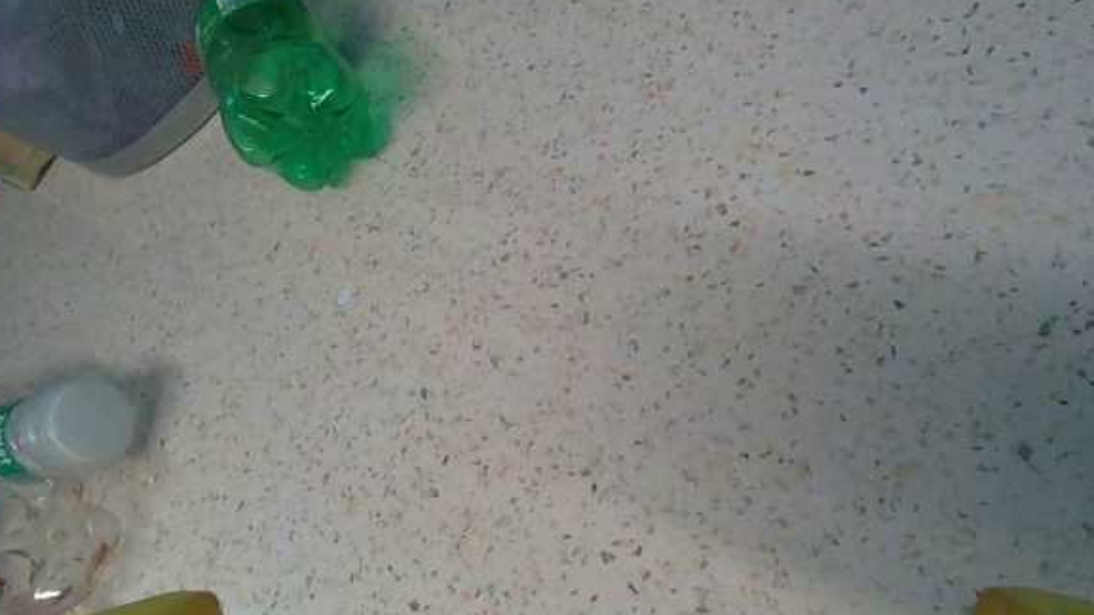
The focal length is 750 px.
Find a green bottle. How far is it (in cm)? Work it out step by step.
Pixel: (301, 122)
Edges: (223, 120), (329, 44)
Span in the image = √((329 − 223)² + (120 − 44)²) = 130 px
Physical span ≈ 5.6 cm
Depth = focal length × physical span / span in the image = 750 × 5.6 / 130 = 32.3 cm
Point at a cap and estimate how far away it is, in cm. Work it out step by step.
Pixel: (80, 420)
Edges: (67, 381), (86, 467)
Span in the image = √((86 − 67)² + (467 − 381)²) = 88 px
Physical span ≈ 3.8 cm
Depth = focal length × physical span / span in the image = 750 × 3.8 / 88 = 32.4 cm
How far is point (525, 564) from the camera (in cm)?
22.6
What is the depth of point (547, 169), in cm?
28.3
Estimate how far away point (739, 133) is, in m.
0.245
